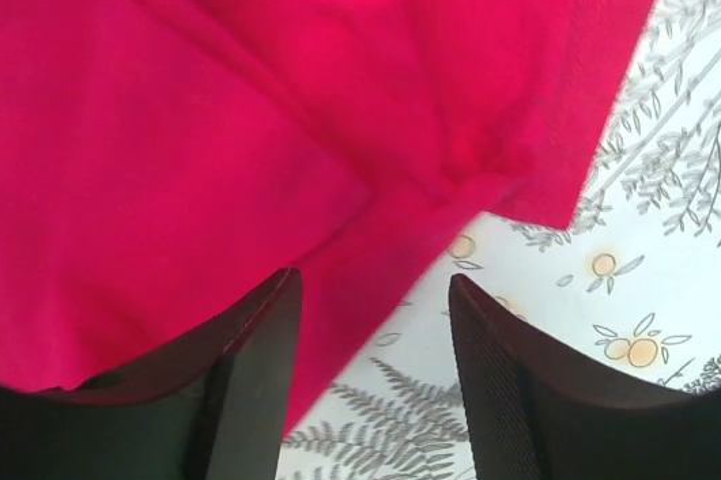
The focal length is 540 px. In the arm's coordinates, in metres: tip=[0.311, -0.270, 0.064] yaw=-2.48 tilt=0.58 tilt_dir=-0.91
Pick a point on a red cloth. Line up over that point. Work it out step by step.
Red cloth: at (218, 87)
Spot straight below the gripper: (372, 240)
Gap right in the picture ≈ -0.048 m
Gap up in the picture ≈ 0.052 m
Picture right, in the arm's axes = (cos(yaw), sin(yaw)) = (cos(-2.48), sin(-2.48)) = (-0.789, -0.614)
Picture up, in the arm's axes = (-sin(yaw), cos(yaw)) = (0.614, -0.789)
Move = gap right × picture right + gap up × picture up = -0.048 × (-0.789, -0.614) + 0.052 × (0.614, -0.789) = (0.070, -0.012) m
Target = tip + move = (0.311, -0.270) + (0.070, -0.012) = (0.381, -0.282) m
Distance to move = √(0.070² + (-0.012)²) = 0.071 m
Already lined up (within 0.02 m)? 0.071 ≥ 0.02, so no
